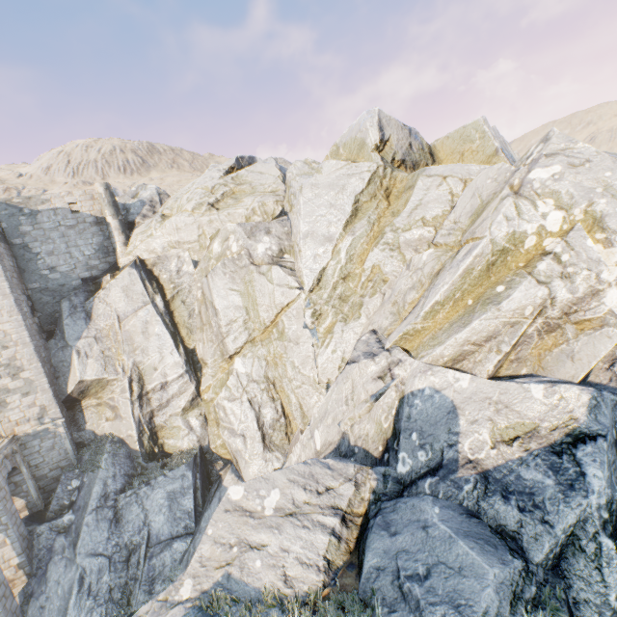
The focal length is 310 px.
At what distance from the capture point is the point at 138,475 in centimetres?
1780

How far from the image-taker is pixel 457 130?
17984mm

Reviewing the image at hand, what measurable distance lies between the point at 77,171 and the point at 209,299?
79636mm

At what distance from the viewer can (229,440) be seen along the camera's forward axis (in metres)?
16.3

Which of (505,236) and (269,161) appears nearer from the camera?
(505,236)

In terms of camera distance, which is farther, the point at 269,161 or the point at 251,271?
the point at 269,161

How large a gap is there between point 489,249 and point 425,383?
3.98m

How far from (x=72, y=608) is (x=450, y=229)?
23.1 meters

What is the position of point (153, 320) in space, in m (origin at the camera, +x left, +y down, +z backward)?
(10.09, 0.79, -20.11)

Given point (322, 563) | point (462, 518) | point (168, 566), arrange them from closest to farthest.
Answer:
point (462, 518)
point (322, 563)
point (168, 566)

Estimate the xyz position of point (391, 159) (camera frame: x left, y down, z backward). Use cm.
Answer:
(-441, -787, -1630)

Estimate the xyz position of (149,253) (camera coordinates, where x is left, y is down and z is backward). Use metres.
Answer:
(11.44, -4.00, -22.25)

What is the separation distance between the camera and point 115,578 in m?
14.9

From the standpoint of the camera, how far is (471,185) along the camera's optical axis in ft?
36.0

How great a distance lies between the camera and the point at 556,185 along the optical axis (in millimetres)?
8156

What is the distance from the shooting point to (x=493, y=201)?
952 centimetres

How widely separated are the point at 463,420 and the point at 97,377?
69.0ft

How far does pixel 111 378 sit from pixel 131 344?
7.72 feet

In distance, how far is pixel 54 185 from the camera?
6944 centimetres

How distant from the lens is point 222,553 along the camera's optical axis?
618 centimetres

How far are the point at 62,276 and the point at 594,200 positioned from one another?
2779 cm

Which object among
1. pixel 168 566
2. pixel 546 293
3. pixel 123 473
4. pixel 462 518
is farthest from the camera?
pixel 123 473

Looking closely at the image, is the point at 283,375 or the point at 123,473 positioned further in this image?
the point at 123,473
